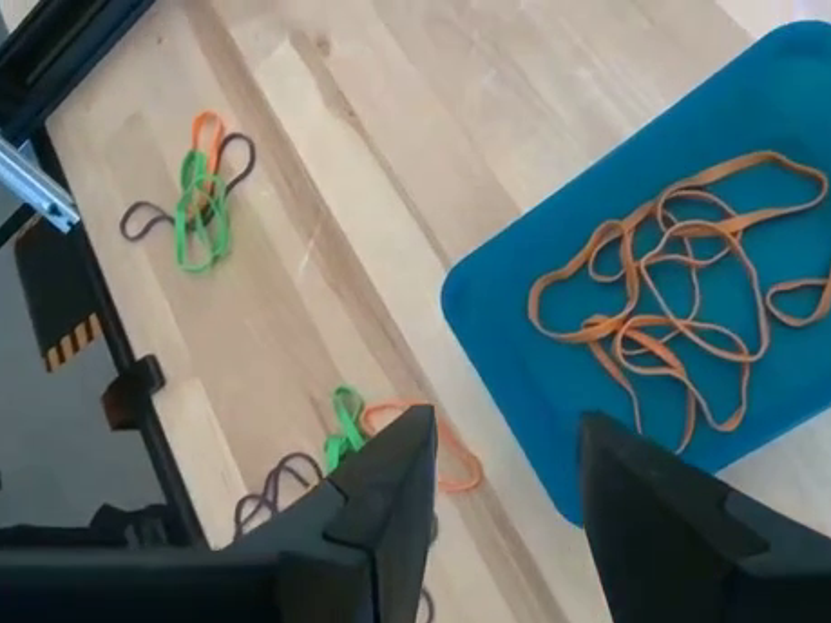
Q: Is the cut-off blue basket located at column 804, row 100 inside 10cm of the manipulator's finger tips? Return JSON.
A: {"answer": false}
